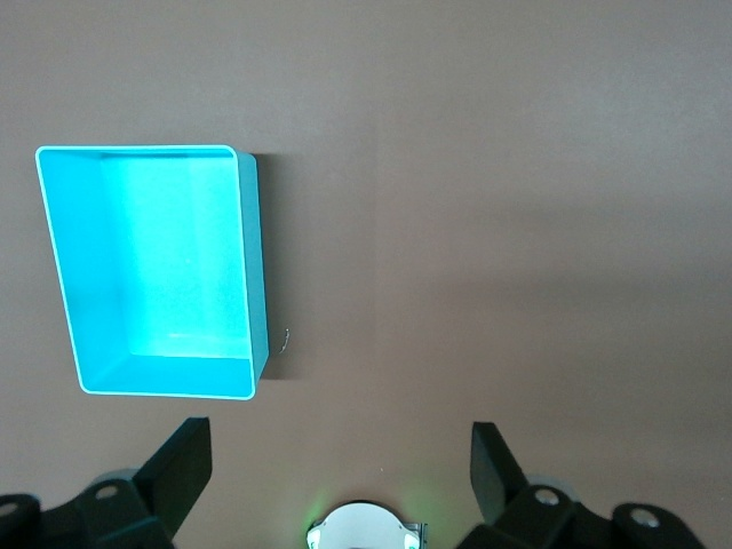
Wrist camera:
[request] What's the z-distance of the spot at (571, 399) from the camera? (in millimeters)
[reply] The depth is 669 millimeters.
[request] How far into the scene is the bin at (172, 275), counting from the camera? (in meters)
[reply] 0.649 meters, roughly.
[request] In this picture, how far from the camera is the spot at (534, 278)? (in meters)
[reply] 0.622 meters.
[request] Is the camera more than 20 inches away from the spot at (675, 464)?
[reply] yes
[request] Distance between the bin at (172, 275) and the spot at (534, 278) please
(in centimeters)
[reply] About 52.3 centimeters.
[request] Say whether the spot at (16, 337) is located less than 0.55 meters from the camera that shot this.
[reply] no
